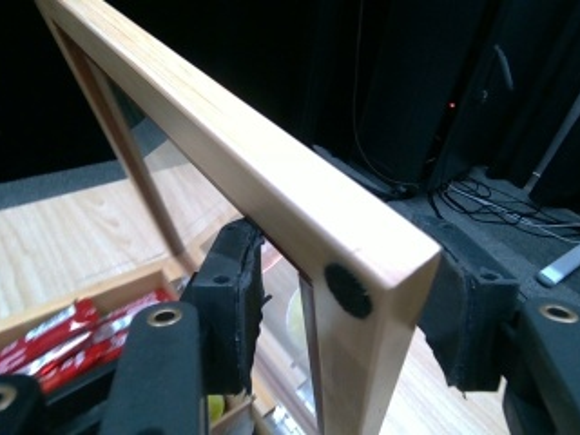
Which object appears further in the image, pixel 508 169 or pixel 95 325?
pixel 508 169

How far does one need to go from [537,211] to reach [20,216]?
6.575 feet

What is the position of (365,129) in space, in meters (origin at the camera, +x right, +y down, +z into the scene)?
(0.310, -0.360, 1.607)

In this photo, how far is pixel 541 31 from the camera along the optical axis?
59.71 inches

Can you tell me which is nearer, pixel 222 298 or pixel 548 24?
pixel 222 298

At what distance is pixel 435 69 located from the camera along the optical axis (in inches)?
54.14

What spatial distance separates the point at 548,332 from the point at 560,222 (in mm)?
2069

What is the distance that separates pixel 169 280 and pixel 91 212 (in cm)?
22.1

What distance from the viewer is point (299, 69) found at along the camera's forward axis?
1.50 meters

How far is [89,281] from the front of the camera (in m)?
0.41

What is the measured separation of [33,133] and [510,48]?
162.2 centimetres

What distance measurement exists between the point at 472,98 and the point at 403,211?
1.697 ft

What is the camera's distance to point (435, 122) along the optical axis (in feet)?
4.87

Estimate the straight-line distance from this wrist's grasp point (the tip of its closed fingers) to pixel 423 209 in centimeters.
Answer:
169.5

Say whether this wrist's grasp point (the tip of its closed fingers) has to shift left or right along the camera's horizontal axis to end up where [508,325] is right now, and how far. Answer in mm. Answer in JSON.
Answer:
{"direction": "right", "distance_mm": 28}

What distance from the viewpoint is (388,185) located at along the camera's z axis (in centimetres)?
173.9

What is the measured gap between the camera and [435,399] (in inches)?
14.05

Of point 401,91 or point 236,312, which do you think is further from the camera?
point 401,91

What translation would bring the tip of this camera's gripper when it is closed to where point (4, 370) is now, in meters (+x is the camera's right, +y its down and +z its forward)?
(-0.202, 0.095, 0.154)

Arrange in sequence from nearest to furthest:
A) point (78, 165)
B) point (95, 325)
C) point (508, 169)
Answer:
1. point (95, 325)
2. point (78, 165)
3. point (508, 169)

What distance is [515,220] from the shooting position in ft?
5.72

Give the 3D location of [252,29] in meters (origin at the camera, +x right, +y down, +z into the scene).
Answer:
(-0.126, -0.646, 1.356)

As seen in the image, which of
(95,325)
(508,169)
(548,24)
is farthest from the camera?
(508,169)

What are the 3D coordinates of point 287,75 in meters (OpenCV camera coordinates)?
(-0.009, -0.555, 1.537)

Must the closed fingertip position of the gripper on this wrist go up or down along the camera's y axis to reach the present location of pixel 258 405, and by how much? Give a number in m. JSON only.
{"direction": "down", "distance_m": 0.117}

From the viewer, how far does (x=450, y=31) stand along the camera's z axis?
1288mm

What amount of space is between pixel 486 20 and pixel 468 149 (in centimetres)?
61.7
